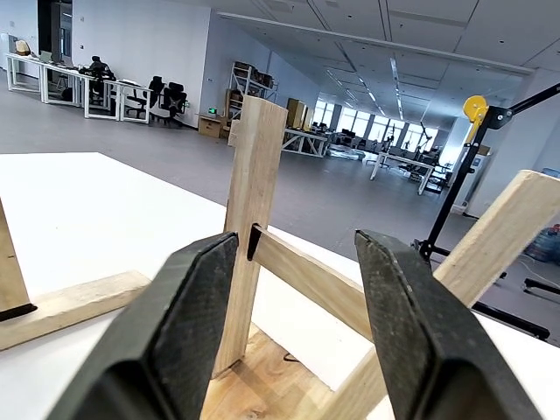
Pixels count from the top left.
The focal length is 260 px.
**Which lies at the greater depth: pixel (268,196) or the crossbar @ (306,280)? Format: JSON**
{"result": "pixel (268,196)"}

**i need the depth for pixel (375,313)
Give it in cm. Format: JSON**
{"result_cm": 8.0}

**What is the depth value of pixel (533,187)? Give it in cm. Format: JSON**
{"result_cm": 10.3}

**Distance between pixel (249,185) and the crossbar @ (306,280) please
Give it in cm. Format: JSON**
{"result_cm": 7.6}

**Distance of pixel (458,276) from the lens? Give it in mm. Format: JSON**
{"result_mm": 118}

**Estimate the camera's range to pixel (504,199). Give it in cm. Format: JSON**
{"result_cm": 10.9}

